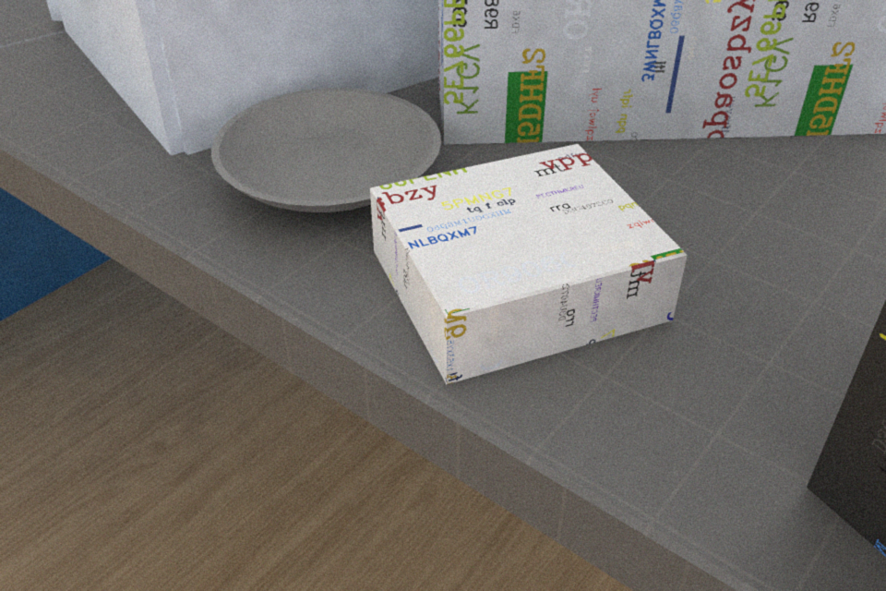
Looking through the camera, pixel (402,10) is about 40 cm away.
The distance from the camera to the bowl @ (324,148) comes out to 37 cm.
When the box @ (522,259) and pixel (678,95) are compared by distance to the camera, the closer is the box @ (522,259).
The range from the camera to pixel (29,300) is 123 cm.
